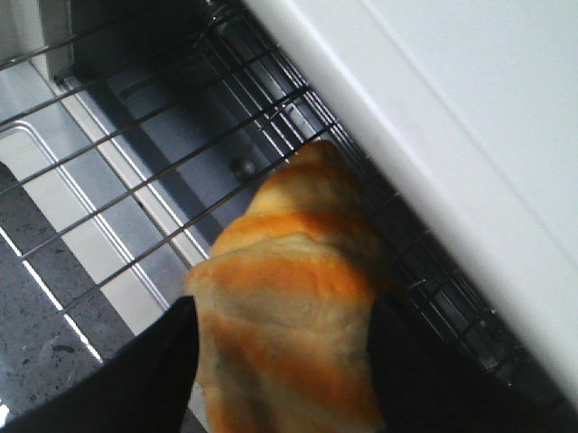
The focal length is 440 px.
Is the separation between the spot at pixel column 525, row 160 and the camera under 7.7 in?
Yes
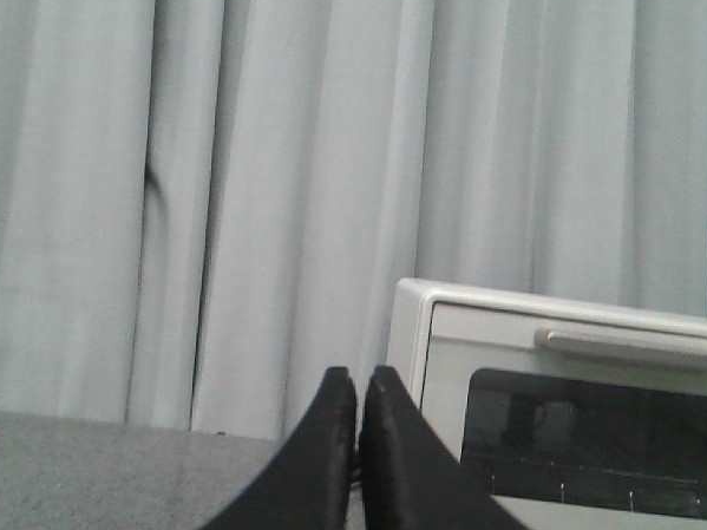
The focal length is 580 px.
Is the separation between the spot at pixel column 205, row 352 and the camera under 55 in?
Yes
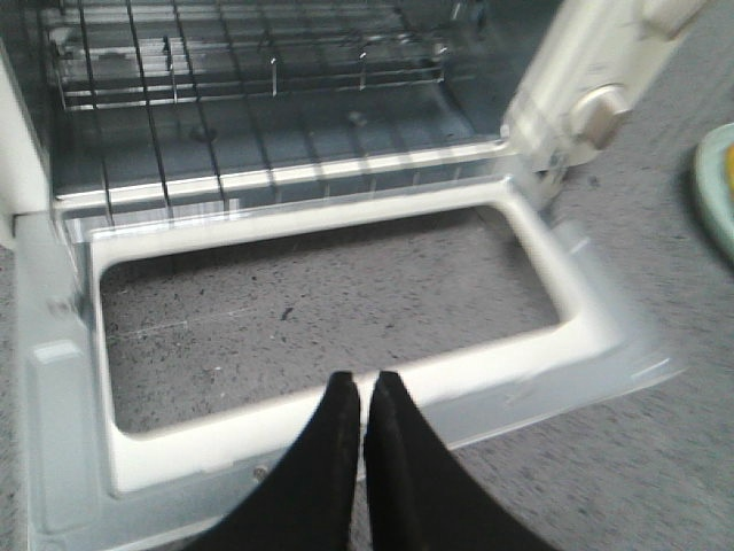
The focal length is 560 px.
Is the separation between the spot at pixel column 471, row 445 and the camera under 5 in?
No
